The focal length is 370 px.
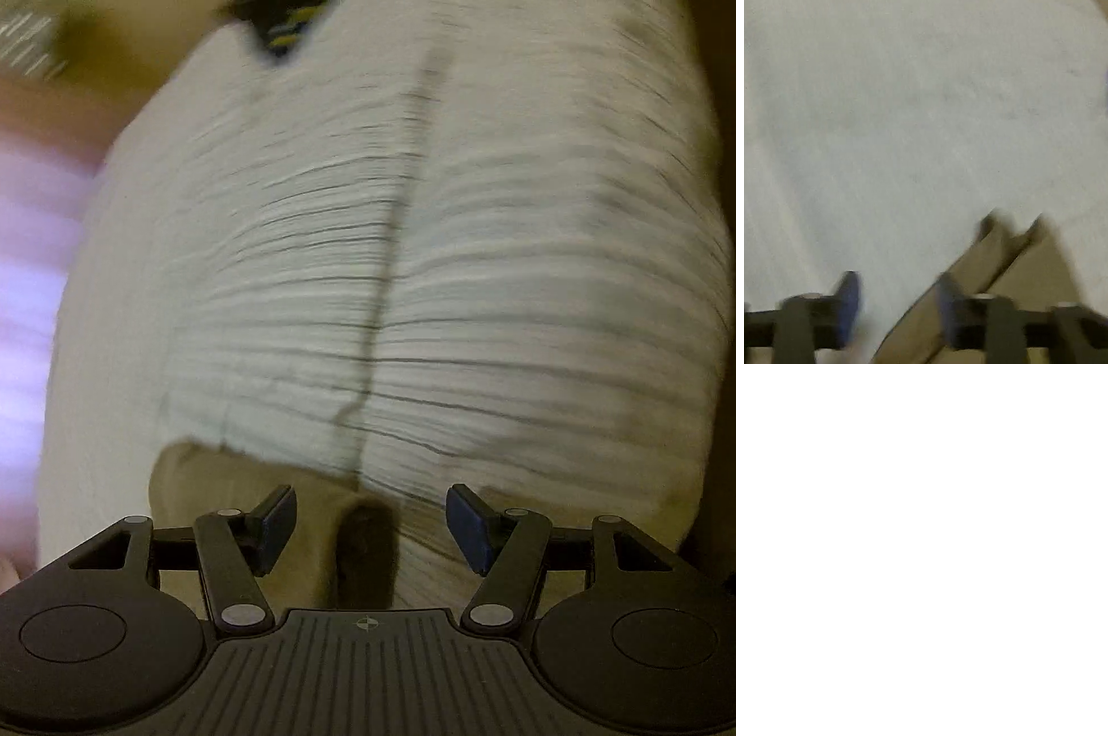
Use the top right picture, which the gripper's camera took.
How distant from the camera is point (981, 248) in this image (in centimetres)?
28.8

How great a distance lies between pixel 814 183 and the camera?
0.25 metres

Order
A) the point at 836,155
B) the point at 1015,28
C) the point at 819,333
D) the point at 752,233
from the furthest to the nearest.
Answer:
1. the point at 1015,28
2. the point at 836,155
3. the point at 752,233
4. the point at 819,333

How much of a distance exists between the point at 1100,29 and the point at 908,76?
78.1 cm

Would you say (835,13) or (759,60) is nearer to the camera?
(759,60)

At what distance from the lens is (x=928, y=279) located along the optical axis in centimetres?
26.7

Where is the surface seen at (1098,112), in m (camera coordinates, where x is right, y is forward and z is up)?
(0.298, 0.582, 0.122)

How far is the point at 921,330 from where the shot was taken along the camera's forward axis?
0.24 m

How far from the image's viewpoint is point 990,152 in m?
0.37

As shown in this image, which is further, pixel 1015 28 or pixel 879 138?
pixel 1015 28

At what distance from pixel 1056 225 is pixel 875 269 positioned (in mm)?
221

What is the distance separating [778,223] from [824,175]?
0.05 m

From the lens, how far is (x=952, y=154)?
13.22 inches

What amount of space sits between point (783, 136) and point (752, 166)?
0.03m

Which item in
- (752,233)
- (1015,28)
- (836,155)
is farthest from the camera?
(1015,28)

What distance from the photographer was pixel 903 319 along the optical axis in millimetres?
237

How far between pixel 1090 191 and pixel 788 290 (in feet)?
1.29

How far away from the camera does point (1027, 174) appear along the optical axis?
15.26 inches

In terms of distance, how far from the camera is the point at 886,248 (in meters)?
0.26

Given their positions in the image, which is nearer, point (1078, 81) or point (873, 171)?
point (873, 171)

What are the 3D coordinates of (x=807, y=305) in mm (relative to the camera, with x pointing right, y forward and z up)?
(-35, 101, -36)

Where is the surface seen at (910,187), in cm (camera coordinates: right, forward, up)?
(-1.2, 29.5, -0.4)

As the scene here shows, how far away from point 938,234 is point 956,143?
9.7 centimetres
